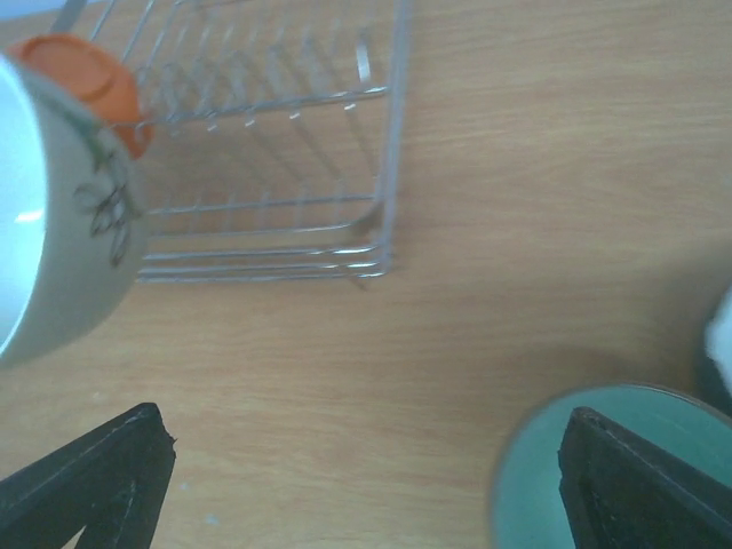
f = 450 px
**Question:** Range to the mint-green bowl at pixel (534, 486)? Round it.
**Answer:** Around 20cm.

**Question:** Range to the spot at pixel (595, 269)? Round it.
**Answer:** Around 29cm.

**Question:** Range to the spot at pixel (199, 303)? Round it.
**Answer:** Around 35cm.

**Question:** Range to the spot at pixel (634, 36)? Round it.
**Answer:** Around 37cm.

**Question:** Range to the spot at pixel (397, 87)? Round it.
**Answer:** Around 40cm.

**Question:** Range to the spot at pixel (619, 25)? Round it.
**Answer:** Around 38cm.

